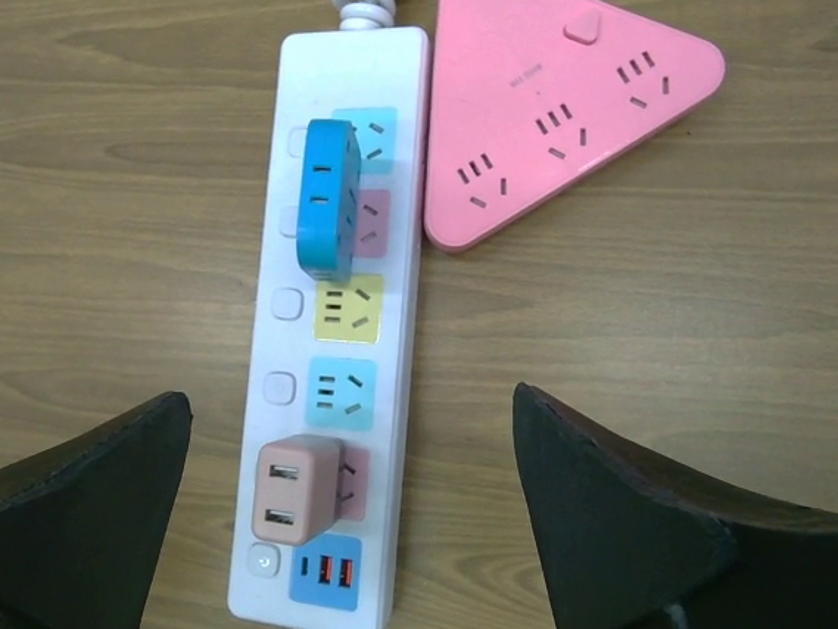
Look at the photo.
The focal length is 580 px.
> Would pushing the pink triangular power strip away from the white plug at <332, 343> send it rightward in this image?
Yes
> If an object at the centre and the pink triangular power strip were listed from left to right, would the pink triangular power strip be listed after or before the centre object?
After
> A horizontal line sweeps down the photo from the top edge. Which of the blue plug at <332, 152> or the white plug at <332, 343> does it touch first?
The blue plug
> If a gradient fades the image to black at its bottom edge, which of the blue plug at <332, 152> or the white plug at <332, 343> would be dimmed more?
The white plug
